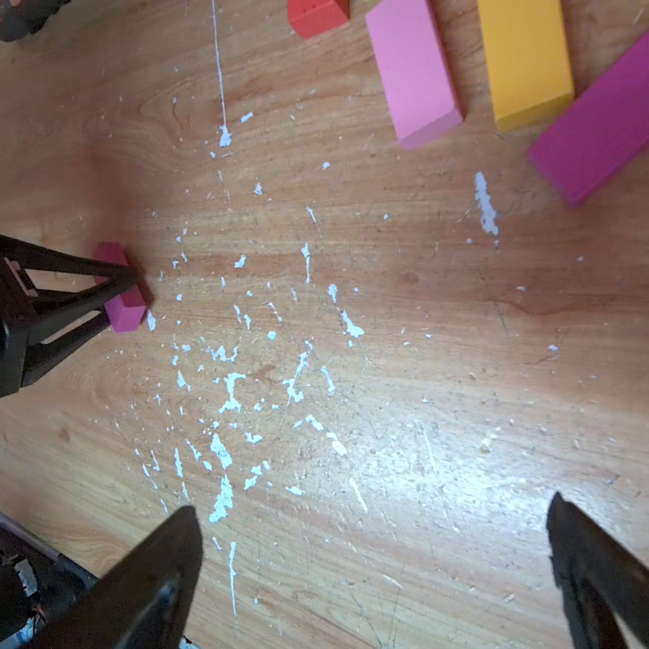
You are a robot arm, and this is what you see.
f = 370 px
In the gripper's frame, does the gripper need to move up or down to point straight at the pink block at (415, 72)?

up

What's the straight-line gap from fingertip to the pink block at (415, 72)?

170 millimetres

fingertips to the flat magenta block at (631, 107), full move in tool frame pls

right: 91 millimetres, up: 92 millimetres, forward: 87 millimetres

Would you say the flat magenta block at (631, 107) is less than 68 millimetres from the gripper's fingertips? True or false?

false

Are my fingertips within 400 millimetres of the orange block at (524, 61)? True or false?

true

